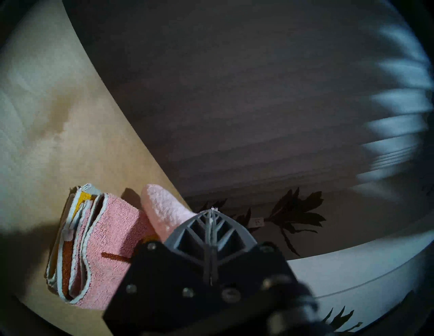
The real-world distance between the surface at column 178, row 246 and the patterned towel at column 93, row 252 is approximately 18.1 cm.
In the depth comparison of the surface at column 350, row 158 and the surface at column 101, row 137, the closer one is the surface at column 101, row 137.
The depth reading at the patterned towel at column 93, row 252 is 18.4 cm.
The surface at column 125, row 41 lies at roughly 66.5 cm from the camera.
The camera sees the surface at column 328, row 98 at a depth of 86.5 cm.
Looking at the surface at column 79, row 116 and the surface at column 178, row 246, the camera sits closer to the surface at column 178, row 246.
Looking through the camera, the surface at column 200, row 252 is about 8.3 cm away.
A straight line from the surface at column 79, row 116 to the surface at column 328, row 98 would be 112.8 cm long.
